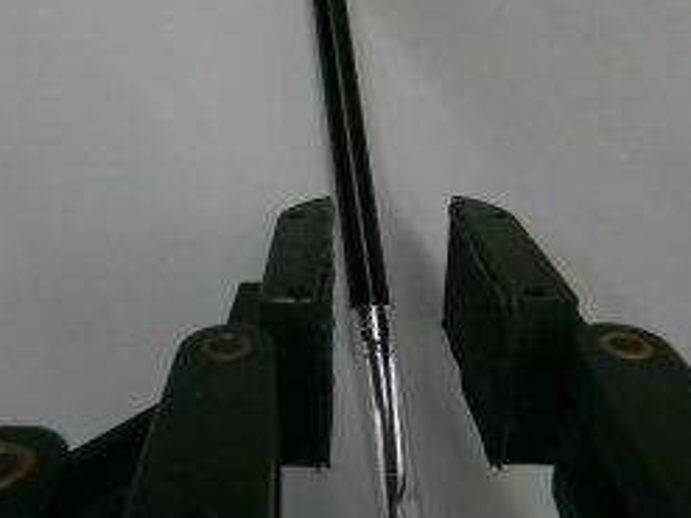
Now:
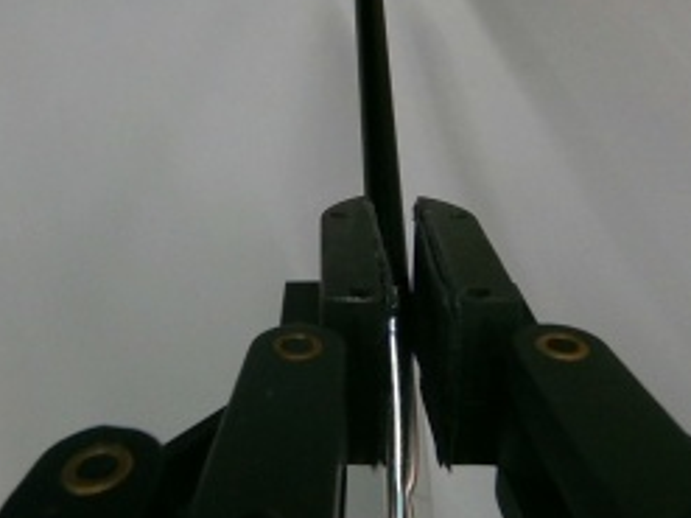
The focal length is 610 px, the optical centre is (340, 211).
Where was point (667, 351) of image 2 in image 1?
hidden
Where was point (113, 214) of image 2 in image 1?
out of view
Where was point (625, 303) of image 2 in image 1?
hidden
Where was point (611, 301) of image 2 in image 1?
hidden
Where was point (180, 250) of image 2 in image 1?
out of view
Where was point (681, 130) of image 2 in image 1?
[627, 112]
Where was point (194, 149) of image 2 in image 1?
out of view
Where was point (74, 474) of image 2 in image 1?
on the gripper
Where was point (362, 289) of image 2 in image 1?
on the gripper
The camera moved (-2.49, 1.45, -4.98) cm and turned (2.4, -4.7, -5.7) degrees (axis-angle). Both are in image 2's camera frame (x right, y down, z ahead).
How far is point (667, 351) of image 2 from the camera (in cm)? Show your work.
Same point in image 1: hidden, so can't triangulate
Depth ~ 15.6 cm
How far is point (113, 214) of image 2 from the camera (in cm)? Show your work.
Same point in image 1: out of view, so can't triangulate
Depth ~ 16.5 cm
